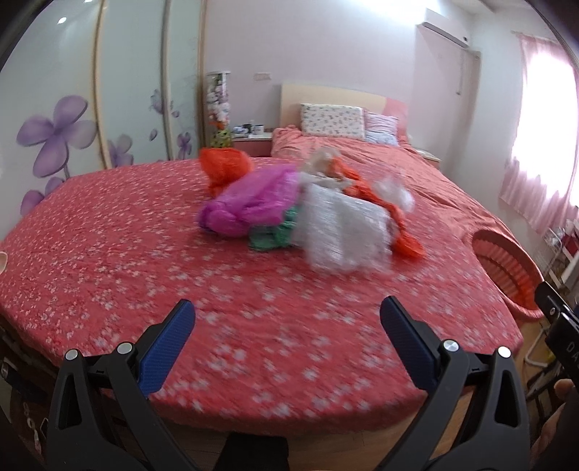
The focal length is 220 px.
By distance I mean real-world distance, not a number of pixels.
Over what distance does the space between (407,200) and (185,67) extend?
218.9cm

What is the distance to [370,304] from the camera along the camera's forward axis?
0.215 metres

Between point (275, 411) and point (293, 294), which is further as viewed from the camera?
point (293, 294)

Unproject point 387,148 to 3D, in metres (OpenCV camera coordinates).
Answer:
(0.992, -0.884, 1.952)

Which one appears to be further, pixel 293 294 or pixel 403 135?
pixel 403 135

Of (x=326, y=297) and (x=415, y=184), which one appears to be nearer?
(x=326, y=297)

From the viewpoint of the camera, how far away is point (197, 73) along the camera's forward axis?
68.47 inches

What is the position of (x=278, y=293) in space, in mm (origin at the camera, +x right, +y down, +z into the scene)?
(-10, 58, 223)

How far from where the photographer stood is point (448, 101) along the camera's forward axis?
78.80 inches

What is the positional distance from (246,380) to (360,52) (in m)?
2.821

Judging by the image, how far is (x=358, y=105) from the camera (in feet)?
6.757

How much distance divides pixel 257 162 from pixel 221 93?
192.2 centimetres

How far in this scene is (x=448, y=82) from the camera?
1.833 meters

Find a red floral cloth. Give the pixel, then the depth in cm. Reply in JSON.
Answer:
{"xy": [109, 254], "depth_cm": 24.3}

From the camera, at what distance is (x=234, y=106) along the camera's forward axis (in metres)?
2.118

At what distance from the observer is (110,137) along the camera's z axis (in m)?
0.825

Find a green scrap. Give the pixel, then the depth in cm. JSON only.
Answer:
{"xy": [271, 236], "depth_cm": 27.7}

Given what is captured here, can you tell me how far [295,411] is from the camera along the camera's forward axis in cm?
12.9

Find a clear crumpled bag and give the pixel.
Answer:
(393, 192)

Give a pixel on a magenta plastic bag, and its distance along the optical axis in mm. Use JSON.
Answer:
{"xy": [250, 203], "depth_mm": 267}

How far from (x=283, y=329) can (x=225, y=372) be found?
6.5 centimetres
